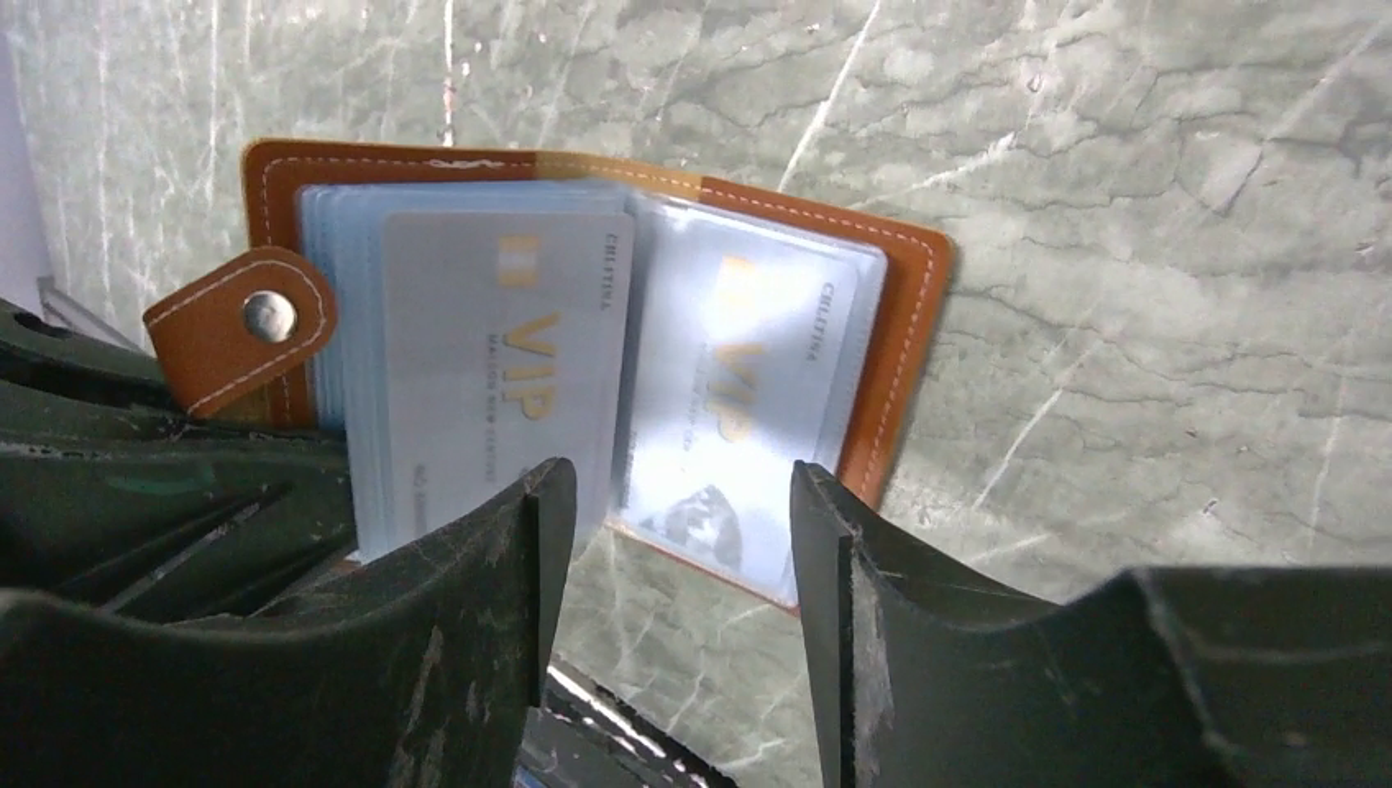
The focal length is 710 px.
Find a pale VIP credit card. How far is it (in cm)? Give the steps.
Location: (504, 283)
Opposite edges: (386, 377), (618, 377)
Size in the image = 618 - 386 = 232 px
Real size: about 5.3 cm
Depth = focal length * real size / size in the image = 710 * 5.3 / 232 = 16.2 cm
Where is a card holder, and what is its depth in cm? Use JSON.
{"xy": [238, 376], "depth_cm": 13.4}
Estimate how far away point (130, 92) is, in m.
0.383
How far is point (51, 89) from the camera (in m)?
0.455
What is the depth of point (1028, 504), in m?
0.149
